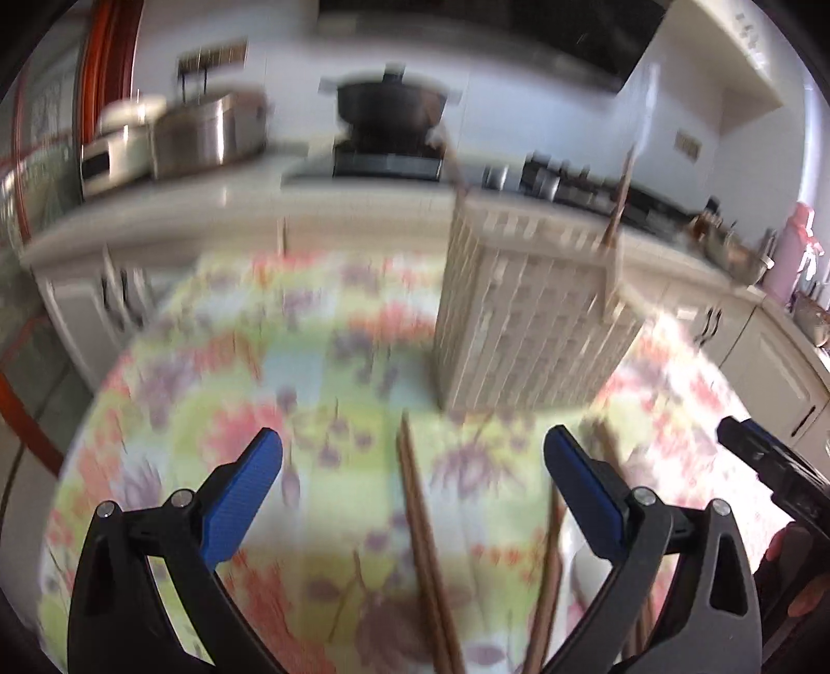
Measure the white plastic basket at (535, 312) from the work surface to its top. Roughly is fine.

6 inches.

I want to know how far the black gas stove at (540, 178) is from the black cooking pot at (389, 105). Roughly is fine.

15 inches.

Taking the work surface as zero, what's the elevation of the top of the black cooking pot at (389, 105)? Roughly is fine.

11 inches.

